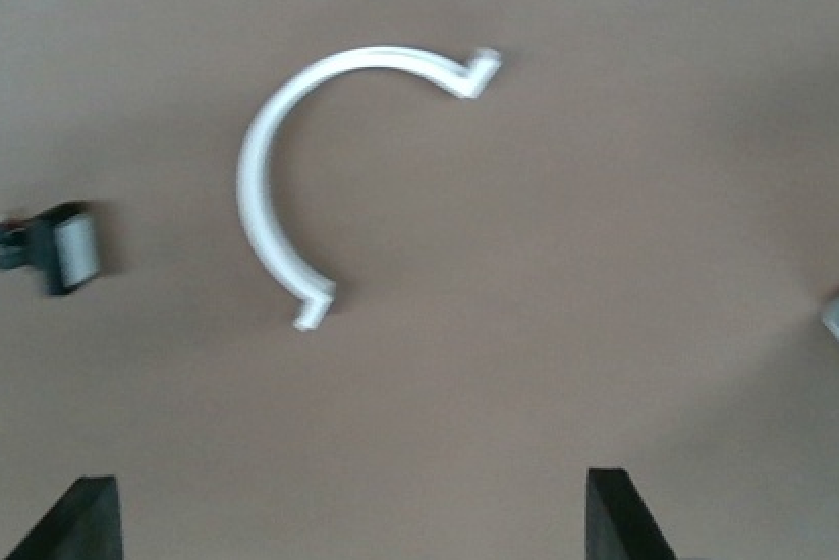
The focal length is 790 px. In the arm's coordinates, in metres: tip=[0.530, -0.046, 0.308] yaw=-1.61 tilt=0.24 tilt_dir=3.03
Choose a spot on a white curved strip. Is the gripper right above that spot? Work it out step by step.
White curved strip: at (312, 288)
Going straight down, the gripper lands at: (397, 124)
Error right in the picture ≈ -0.051 m
Error up in the picture ≈ -0.092 m
Picture right, in the arm's axes = (cos(yaw), sin(yaw)) = (cos(-1.61), sin(-1.61)) = (-0.039, -0.999)
Picture up, in the arm's axes = (-sin(yaw), cos(yaw)) = (0.999, -0.039)
Move = error right × picture right + error up × picture up = -0.051 × (-0.039, -0.999) + (-0.092) × (0.999, -0.039) = (-0.090, 0.055) m
Target = tip + move = (0.530, -0.046) + (-0.090, 0.055) = (0.440, 0.009) m
Distance to move = √((-0.090)² + 0.055²) = 0.105 m
Lined up (within 0.02 m)? 0.105 ≥ 0.02, so no
